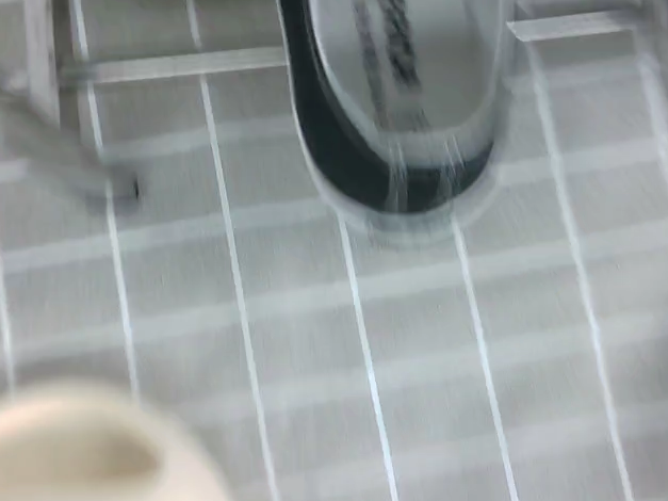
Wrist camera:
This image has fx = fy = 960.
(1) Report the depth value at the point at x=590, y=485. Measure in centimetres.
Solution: about 39.2 cm
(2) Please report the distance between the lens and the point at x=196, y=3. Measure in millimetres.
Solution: about 428 mm
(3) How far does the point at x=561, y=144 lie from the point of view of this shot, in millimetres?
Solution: about 415 mm
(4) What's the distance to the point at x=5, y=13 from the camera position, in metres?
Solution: about 0.431 m
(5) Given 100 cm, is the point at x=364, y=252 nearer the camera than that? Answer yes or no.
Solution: yes
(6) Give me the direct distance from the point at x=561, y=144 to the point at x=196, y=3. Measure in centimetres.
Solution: about 17.2 cm
